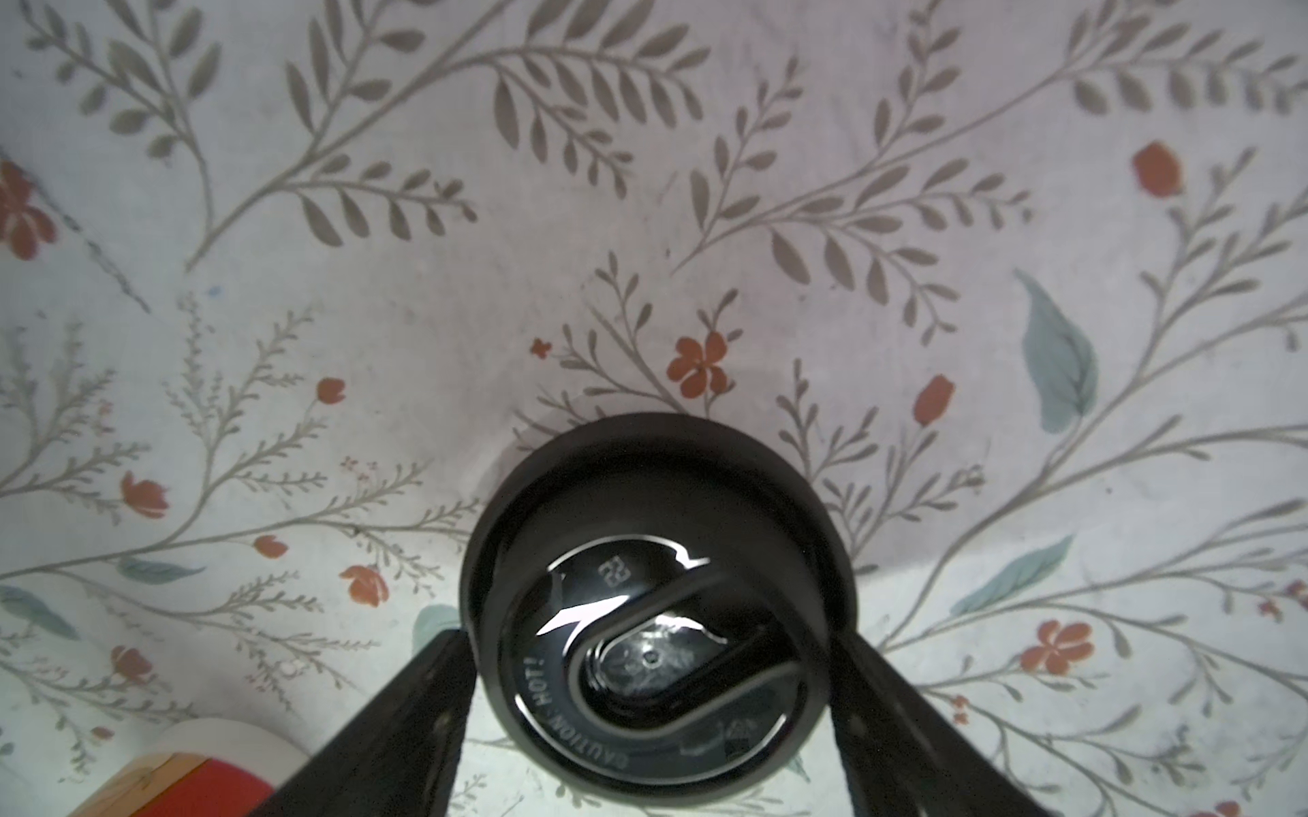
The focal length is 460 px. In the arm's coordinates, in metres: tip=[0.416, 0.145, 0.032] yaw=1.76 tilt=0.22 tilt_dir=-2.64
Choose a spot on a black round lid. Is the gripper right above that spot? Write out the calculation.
Black round lid: at (651, 609)
Where the gripper would land: (651, 660)
Error right in the picture ≈ 0.000 m
Error up in the picture ≈ 0.015 m
Picture right, in the arm's axes = (cos(yaw), sin(yaw)) = (cos(1.76), sin(1.76)) = (-0.188, 0.982)
Picture up, in the arm's axes = (-sin(yaw), cos(yaw)) = (-0.982, -0.188)
Move = error right · picture right + error up · picture up = 0.000 · (-0.188, 0.982) + 0.015 · (-0.982, -0.188) = (-0.015, -0.003) m
Target = tip + move = (0.416, 0.145) + (-0.015, -0.003) = (0.401, 0.142) m
Distance to move = √((-0.015)² + (-0.003)²) = 0.015 m
Lined up (within 0.02 m)? 0.015 < 0.02, so yes
